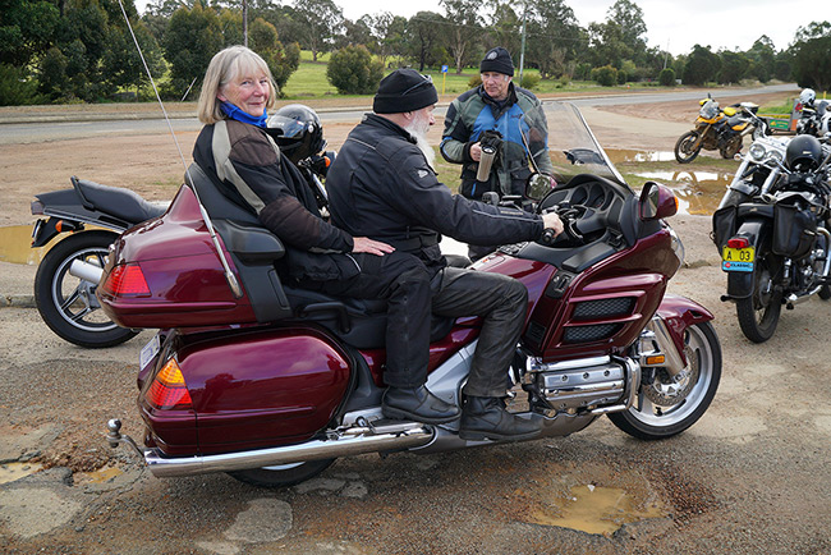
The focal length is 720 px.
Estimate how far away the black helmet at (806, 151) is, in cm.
560.9
